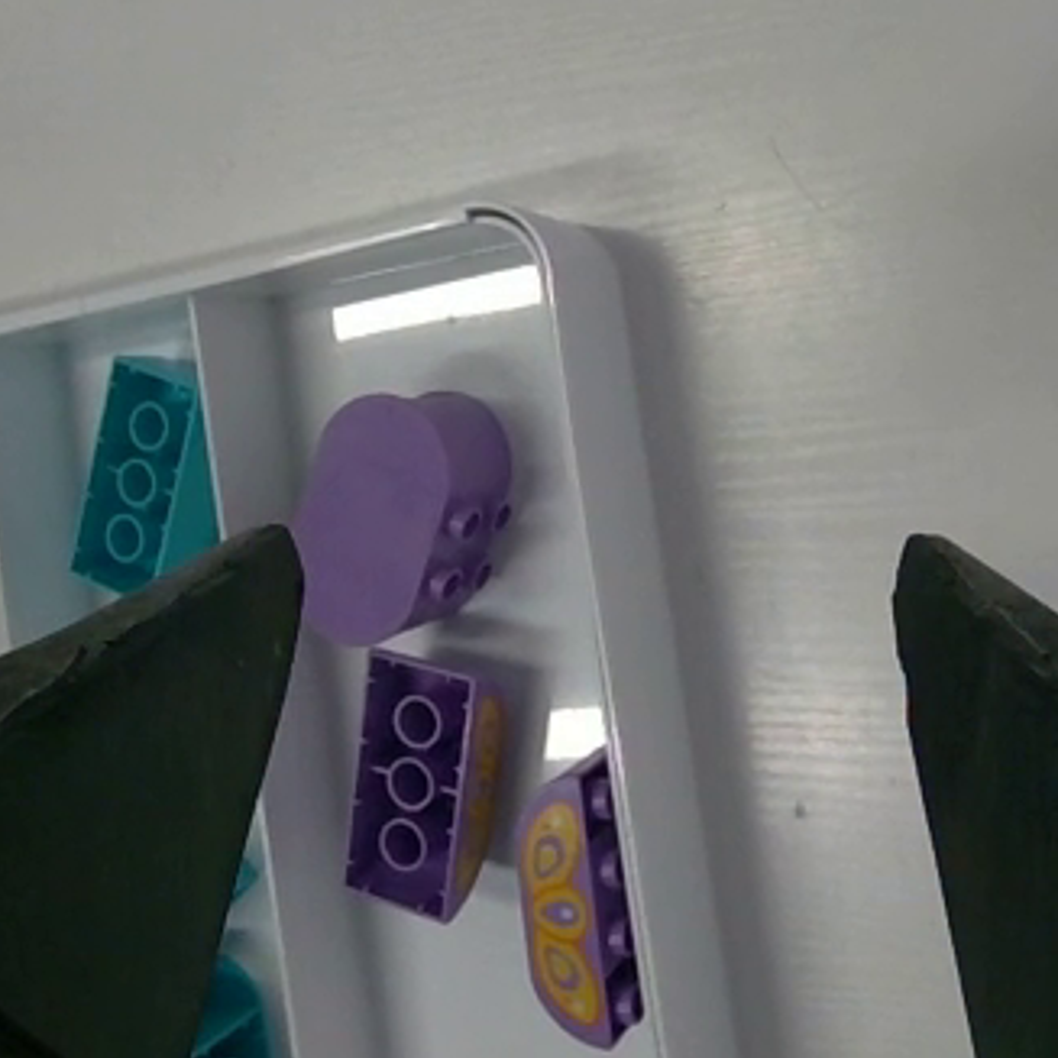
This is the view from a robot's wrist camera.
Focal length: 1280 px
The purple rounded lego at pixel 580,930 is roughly 0.9 inches across.
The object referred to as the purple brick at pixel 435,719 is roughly 2.4 inches long.
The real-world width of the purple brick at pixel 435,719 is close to 1.4 inches.
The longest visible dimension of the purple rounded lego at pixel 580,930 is 2.4 inches.
